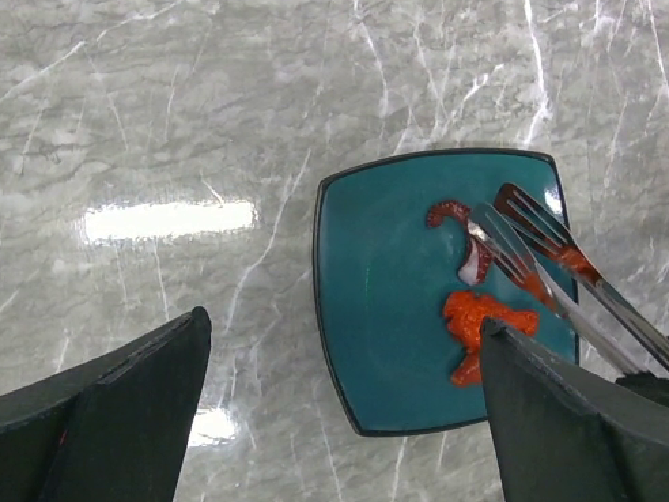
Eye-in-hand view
Tell me how far into the scene the spot at 83,161 sits, measured from the camera. I need it in centimetres. Number only.
33.3
How much further from the camera does the spot at 373,305 appear to be than the spot at 91,369? I need it in centimetres. Number only.
24.6
How far away from the viewer does the spot at 442,426 sit? I need it in centimetres. Number only.
35.4
What depth would a depth sensor at the camera report for the spot at 138,246? I need it in centimetres. Number only.
33.9
camera to the spot at 196,490 distance pls
I need it in centimetres. Number only.
34.5
Tell me how far into the scene the spot at 279,144 sits, measured from the camera. I need it in centimetres. Number only.
35.4
How far is the spot at 442,426 from the spot at 373,305? I need it in centimetres. Number only.
9.6
